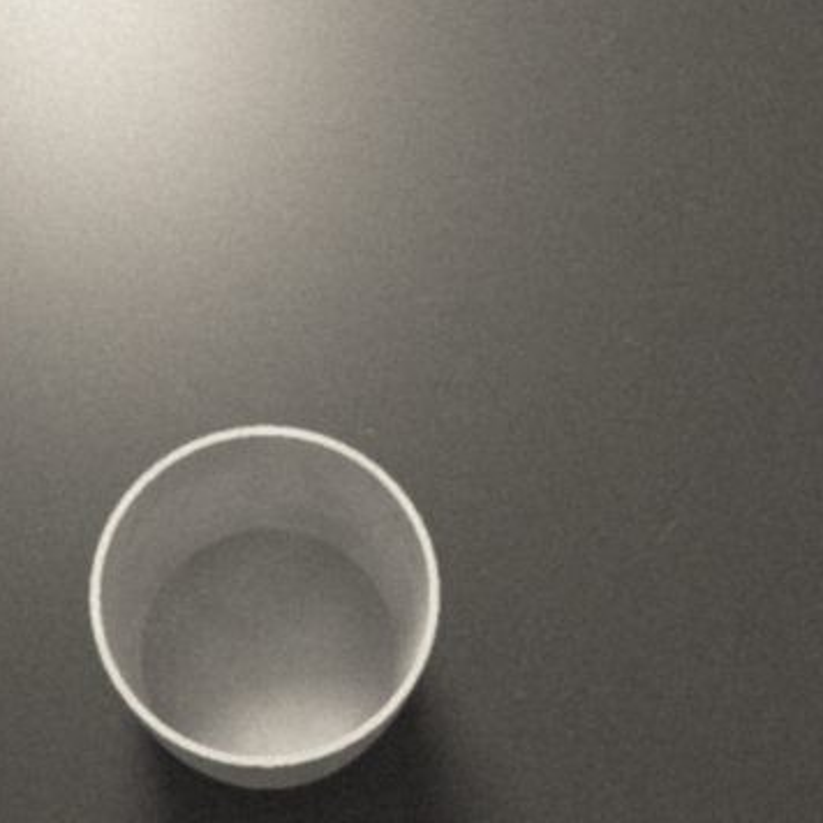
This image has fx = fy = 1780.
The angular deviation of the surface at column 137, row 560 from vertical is 4°.
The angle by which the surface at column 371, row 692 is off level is 0°.
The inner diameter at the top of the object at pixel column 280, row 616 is 11.2 cm.
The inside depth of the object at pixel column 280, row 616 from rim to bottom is 9.7 cm.
